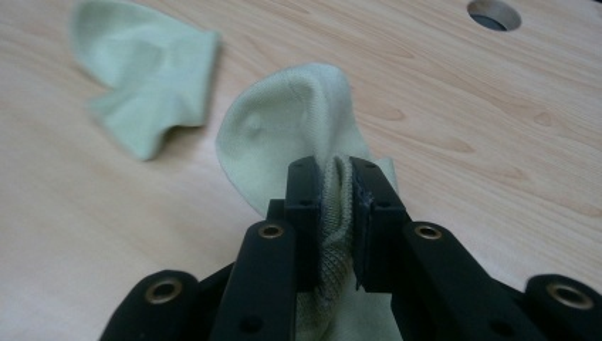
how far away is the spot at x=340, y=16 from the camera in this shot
~267 mm
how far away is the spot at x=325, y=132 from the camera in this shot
~108 mm
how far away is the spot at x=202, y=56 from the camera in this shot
~211 mm
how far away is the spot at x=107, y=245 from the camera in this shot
~160 mm
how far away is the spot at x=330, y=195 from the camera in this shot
~96 mm
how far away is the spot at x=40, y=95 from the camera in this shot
~204 mm
